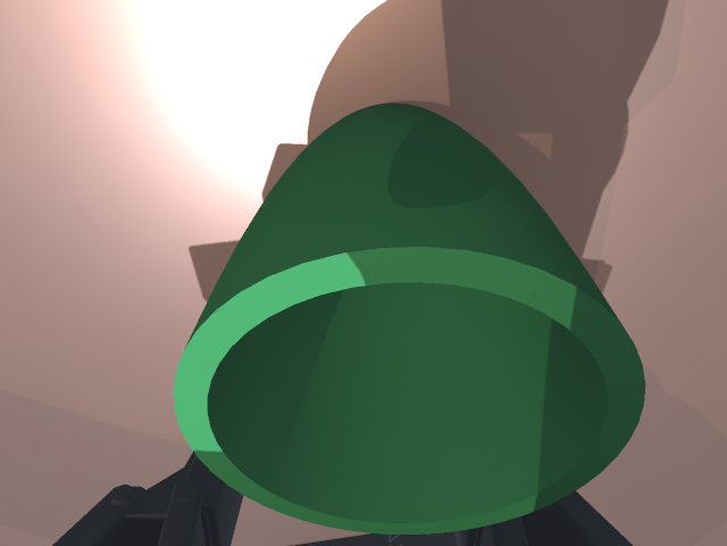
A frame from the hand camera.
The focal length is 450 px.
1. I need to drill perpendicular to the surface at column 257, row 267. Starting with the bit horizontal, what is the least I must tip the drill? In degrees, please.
1
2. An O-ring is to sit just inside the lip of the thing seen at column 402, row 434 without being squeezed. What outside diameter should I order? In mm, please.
55
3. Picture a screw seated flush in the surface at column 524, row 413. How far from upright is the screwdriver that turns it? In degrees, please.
88
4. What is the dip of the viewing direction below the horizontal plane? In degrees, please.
53
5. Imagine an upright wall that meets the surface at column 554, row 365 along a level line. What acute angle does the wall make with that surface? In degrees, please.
2
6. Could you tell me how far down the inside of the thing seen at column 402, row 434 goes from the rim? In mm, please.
82
